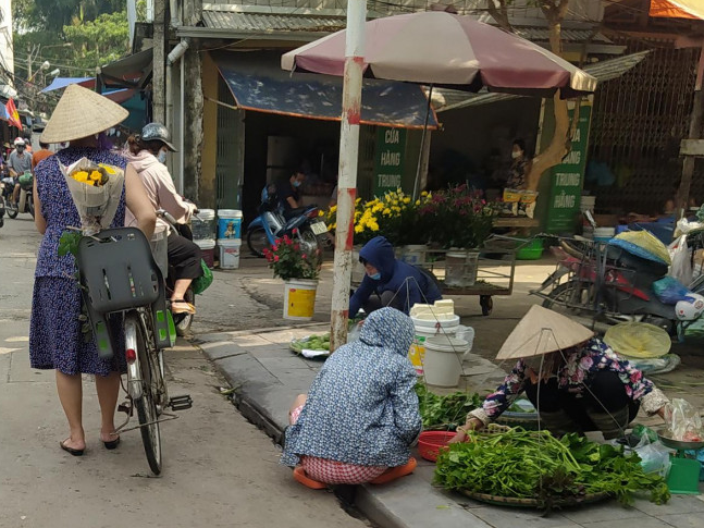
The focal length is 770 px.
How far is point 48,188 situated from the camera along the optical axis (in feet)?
13.5

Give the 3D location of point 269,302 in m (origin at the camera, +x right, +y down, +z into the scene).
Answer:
(-0.97, 0.45, 9.08)

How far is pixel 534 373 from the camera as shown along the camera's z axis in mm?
4235

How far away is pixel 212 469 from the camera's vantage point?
14.2 ft

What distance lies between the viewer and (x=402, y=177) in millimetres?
13380

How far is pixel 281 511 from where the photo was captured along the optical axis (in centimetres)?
387

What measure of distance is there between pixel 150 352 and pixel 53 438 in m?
0.92

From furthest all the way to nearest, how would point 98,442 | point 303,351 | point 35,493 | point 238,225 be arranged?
point 238,225 → point 303,351 → point 98,442 → point 35,493

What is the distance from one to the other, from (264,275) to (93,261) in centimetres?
706

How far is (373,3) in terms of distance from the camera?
11.9 m

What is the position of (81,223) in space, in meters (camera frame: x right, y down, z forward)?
(-1.44, -0.21, 4.13)

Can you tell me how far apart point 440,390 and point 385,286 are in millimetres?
983

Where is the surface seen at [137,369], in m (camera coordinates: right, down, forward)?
(-1.09, 0.54, 3.93)

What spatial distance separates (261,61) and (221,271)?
3.28 m

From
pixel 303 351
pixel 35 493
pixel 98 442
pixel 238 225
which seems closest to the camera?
pixel 35 493

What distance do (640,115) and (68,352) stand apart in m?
12.6

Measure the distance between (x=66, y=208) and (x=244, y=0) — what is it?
849 cm

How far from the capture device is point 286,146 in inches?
635

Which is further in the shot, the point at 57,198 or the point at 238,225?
the point at 238,225

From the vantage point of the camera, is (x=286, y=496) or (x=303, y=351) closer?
(x=286, y=496)

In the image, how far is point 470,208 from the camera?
7.72 meters

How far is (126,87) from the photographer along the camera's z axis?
17873 millimetres

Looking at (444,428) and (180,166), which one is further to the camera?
(180,166)
